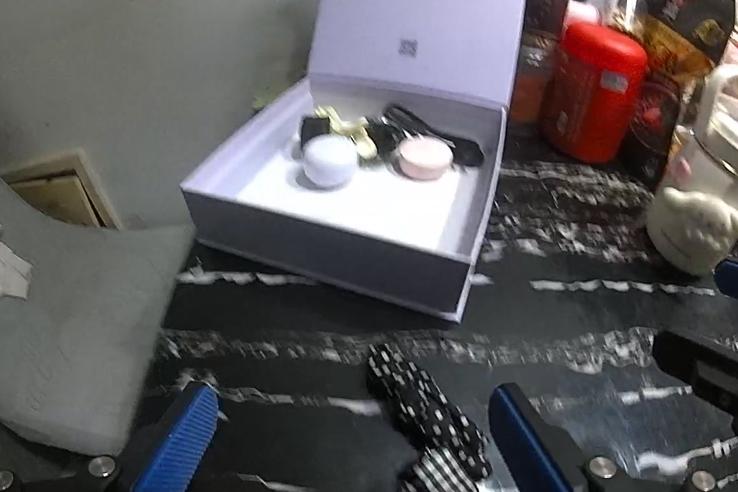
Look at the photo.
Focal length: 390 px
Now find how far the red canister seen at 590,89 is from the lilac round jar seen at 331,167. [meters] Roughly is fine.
0.29m

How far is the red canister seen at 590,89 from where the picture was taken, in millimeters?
326mm

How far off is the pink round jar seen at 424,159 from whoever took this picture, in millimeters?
351mm

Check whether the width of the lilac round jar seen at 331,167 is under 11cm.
yes

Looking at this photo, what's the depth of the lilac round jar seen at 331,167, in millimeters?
338mm

